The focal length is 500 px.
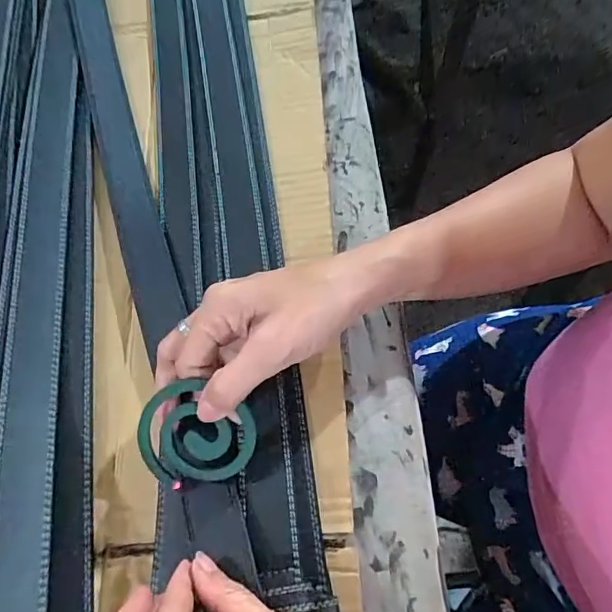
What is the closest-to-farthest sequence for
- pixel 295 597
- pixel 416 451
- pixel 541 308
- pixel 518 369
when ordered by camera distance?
1. pixel 295 597
2. pixel 416 451
3. pixel 518 369
4. pixel 541 308

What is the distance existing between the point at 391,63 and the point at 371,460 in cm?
102.3

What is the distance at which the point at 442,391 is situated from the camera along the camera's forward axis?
0.432 metres

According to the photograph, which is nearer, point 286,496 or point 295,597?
point 295,597

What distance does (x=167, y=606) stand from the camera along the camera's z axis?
229mm

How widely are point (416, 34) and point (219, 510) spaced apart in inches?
43.66

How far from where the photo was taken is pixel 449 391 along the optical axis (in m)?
0.429

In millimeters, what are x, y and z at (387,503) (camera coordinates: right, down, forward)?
(47, 114, 289)

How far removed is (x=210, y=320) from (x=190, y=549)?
124mm

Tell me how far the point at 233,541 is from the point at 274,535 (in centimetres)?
2.2

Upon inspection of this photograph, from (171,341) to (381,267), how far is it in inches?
5.04

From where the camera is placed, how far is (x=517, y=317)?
0.454 meters

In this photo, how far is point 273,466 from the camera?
11.46 inches

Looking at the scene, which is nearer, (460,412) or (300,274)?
(300,274)

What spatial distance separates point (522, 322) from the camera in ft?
1.443

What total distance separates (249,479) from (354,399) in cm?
8.0

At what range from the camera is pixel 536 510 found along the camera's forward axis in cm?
34.2

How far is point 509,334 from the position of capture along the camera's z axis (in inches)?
17.11

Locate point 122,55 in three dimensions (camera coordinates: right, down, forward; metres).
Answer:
(-0.172, -0.235, 0.473)

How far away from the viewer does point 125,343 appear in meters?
0.352

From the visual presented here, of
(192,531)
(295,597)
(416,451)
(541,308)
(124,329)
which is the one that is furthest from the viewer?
(541,308)

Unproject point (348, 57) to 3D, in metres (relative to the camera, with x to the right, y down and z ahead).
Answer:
(0.038, -0.224, 0.452)
